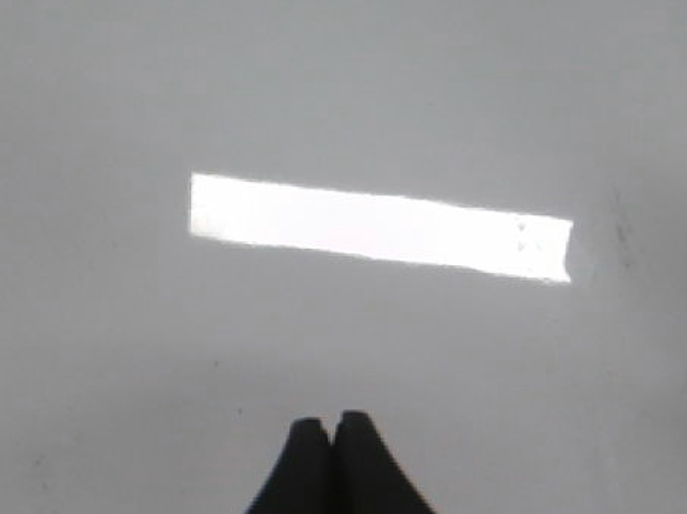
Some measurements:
From the viewpoint, the spot at x=487, y=125 is farther than the spot at x=358, y=399 by approximately 3.2 cm.
The photo places the spot at x=413, y=331 at a depth of 19.7 cm.
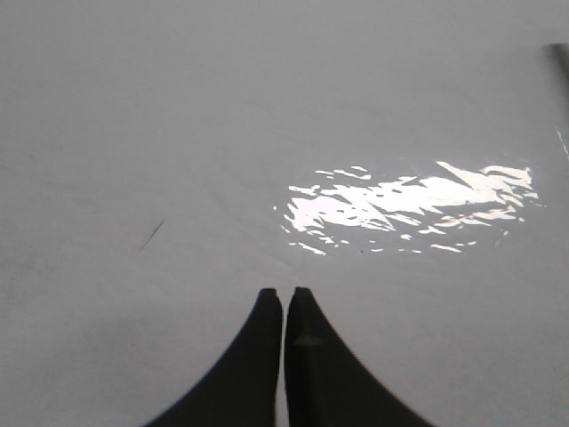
The photo places the spot at x=28, y=77 at a depth of 23.1 cm.
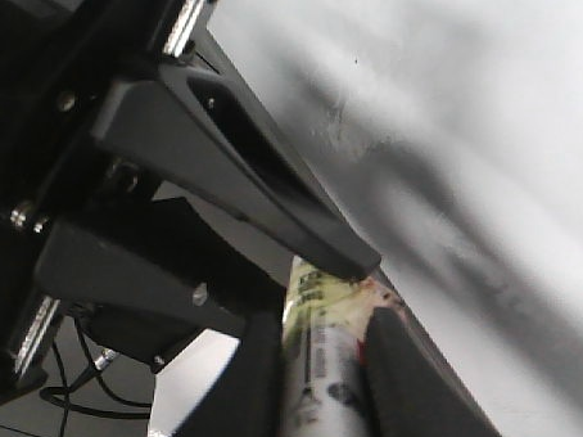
The photo places the spot at x=316, y=133 at a depth of 39.3 cm.
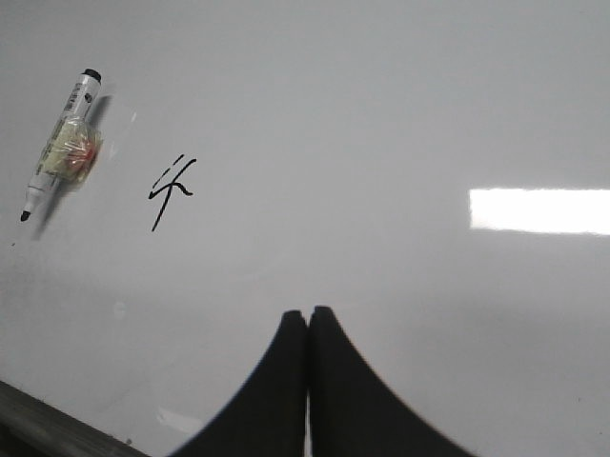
The photo places the spot at x=489, y=81 at a depth of 25.8 cm.
